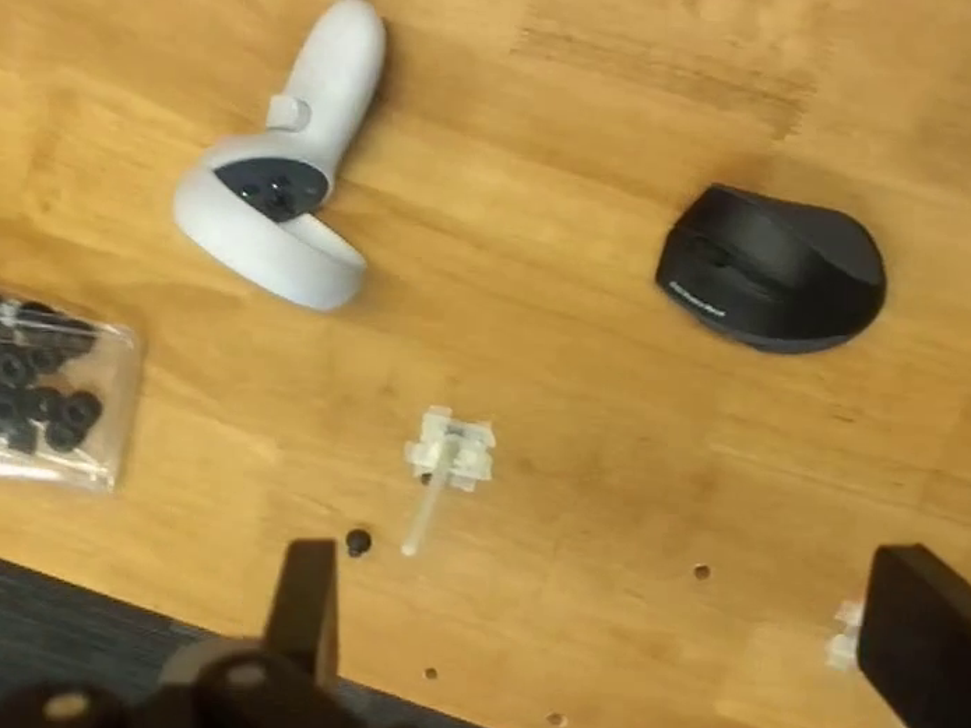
Q: If you trim the photo inward from its left edge, which gets cut off first, the mouse or the white controller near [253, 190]?
A: the white controller
Q: Camera's view: is rightward or leftward the way to push the white controller so it ends up touching the mouse?
A: rightward
